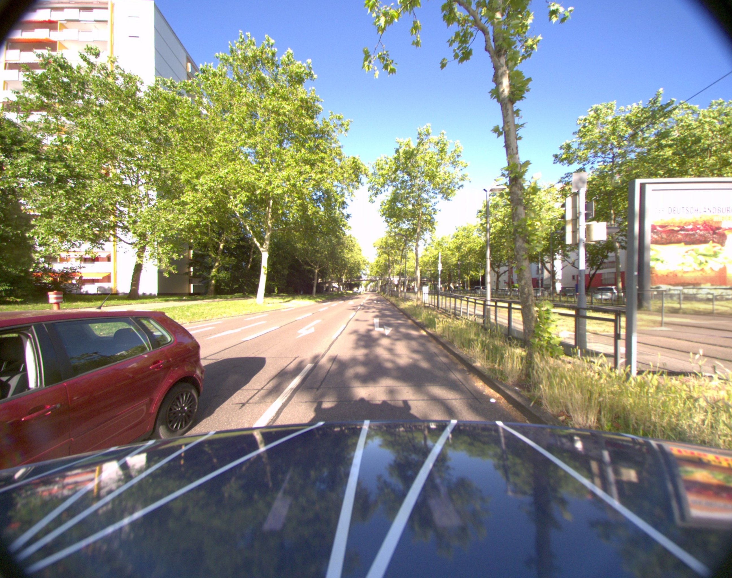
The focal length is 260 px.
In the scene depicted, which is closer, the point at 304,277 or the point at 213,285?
the point at 213,285

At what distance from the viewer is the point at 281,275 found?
52.1 metres

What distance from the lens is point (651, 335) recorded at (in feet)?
10.5

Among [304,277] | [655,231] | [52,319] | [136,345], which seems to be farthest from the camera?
[304,277]

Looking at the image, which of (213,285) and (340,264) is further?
(340,264)

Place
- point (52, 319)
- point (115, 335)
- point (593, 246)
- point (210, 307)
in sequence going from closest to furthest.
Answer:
1. point (115, 335)
2. point (593, 246)
3. point (52, 319)
4. point (210, 307)

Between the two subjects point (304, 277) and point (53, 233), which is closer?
point (53, 233)

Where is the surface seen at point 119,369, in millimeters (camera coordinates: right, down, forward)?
(-2382, 747, 2464)

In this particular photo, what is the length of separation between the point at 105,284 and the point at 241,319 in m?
32.1

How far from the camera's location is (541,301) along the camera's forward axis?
854 inches

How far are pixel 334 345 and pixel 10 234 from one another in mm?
19337

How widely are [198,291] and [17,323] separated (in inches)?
1403

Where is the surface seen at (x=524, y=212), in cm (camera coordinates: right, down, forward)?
(257, -131, 423)

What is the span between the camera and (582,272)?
17.9 ft

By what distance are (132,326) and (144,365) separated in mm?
648

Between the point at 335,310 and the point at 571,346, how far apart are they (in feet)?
58.3

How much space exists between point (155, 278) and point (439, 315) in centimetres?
3926

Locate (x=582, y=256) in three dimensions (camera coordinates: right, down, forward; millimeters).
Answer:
(4587, -763, 5484)

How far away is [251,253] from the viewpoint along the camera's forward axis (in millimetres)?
39896

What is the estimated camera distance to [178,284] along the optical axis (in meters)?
39.2

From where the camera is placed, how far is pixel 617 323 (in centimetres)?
347

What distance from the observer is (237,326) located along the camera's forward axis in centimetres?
1303

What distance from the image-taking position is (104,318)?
11801 millimetres
